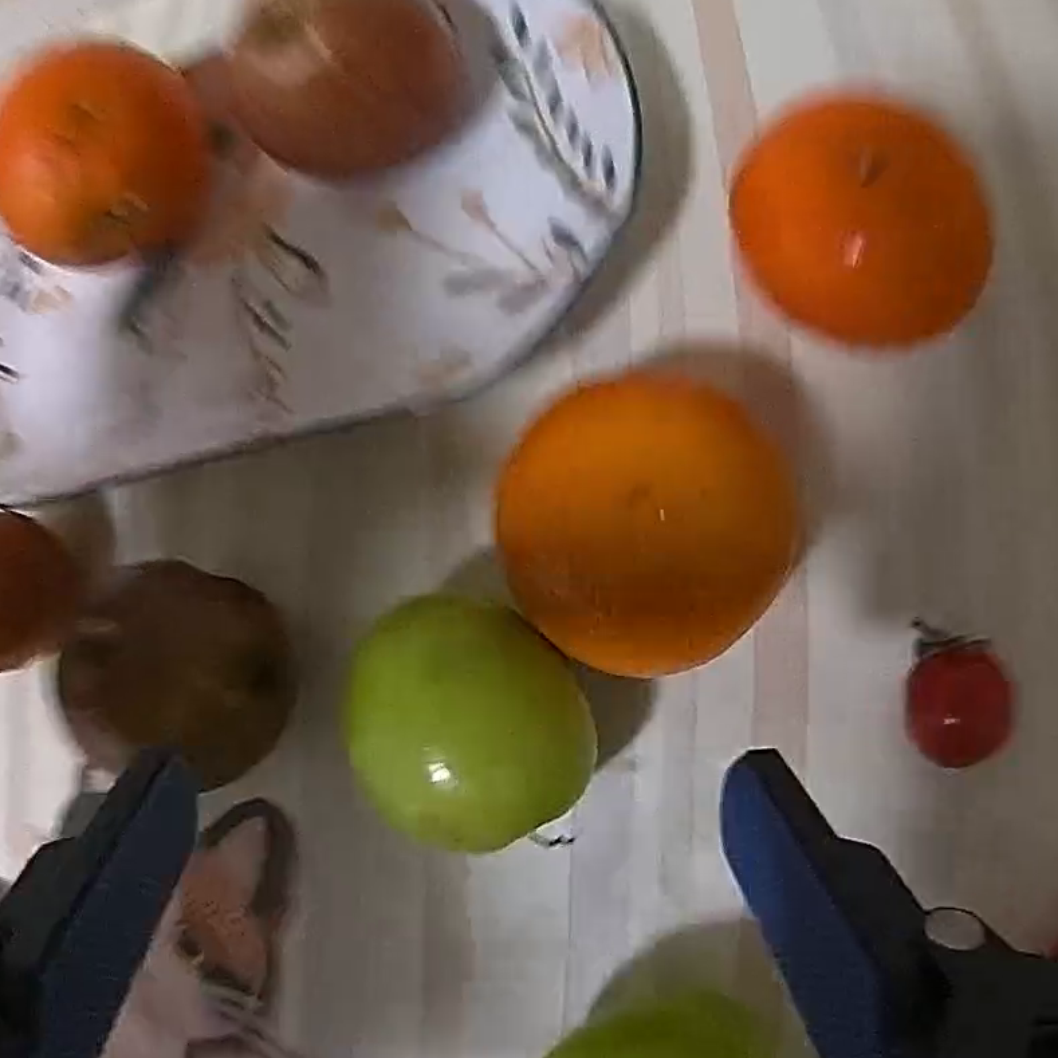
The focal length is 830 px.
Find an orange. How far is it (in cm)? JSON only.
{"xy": [651, 534], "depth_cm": 15.2}
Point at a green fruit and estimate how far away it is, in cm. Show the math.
Position in the image: (464, 716)
Edges: (397, 607), (526, 831)
Apparent span = sqrt((526 - 397)**2 + (831 - 607)**2) = 258 px
Real span ~ 5.6 cm
Distance from the camera = focal length * real span / apparent span = 830 * 5.6 / 258 = 18.0 cm
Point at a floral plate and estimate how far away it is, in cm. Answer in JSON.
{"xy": [315, 305], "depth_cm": 24.0}
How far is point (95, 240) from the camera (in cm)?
22.5
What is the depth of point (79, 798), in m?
0.264
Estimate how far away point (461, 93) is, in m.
0.214
